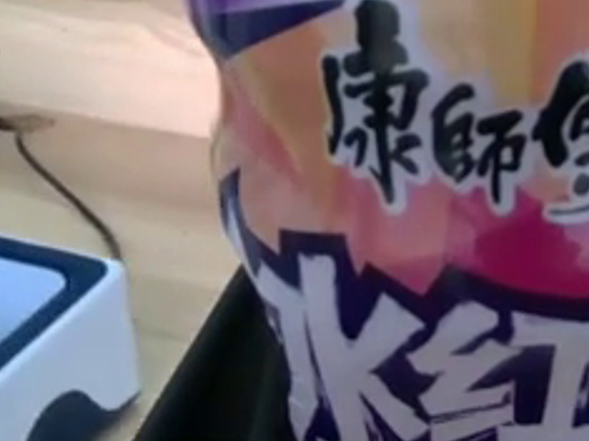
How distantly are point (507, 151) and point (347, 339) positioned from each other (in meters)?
0.02

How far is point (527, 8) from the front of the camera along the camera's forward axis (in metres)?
0.05

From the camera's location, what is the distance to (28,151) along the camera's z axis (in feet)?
2.12

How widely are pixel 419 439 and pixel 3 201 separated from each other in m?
0.53

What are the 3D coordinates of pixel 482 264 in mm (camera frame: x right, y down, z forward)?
(15, 4, 63)

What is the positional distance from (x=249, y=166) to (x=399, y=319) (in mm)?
18

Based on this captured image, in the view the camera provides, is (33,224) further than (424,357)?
Yes

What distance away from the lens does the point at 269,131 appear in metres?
0.07

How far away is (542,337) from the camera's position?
0.215 feet

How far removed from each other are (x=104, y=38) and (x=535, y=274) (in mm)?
667

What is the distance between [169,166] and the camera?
63.1 centimetres

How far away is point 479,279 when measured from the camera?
64mm

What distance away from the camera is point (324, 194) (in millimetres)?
66

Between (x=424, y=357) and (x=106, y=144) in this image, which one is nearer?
(x=424, y=357)

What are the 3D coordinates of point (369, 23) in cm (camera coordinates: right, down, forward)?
(0.5, -1.4, 5.8)

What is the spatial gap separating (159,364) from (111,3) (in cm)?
37.0

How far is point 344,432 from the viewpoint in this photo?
0.08 m

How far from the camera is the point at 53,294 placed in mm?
327

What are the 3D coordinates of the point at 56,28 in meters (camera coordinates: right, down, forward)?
(-0.189, -0.155, 0.706)
